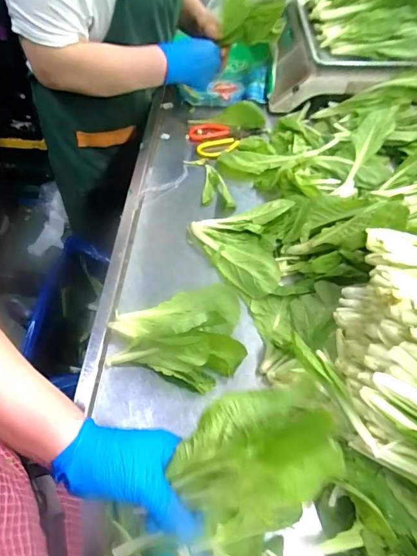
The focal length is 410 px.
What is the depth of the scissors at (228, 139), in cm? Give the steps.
Edges: (188, 129), (263, 129)
True span across the line of sight: about 16.1 cm
Apparent span = 263 - 188 = 75 px
Depth = focal length * true span / apparent span = 410 * 16.1 / 75 = 88.0 cm
